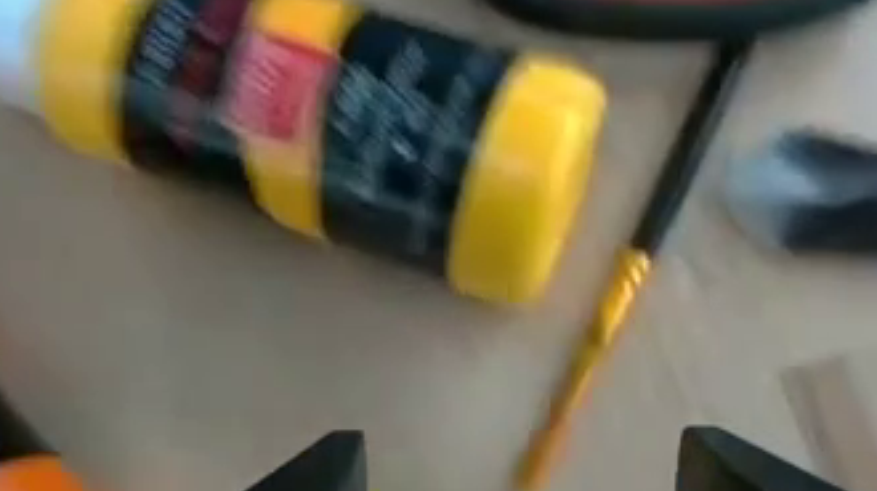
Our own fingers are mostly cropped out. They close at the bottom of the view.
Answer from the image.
Prompt: Project the fingertip-to-yellow paint bottle at (402, 136) vector onto the approach axis: how long is it? I need it in centimetres.
Response: 1.6 centimetres

Prompt: how much do we translate the arm in the plane at right angles to the fingers to target the yellow paint bottle at (402, 136)
I need it in centimetres.
Response: left by 1.8 centimetres; up by 4.0 centimetres

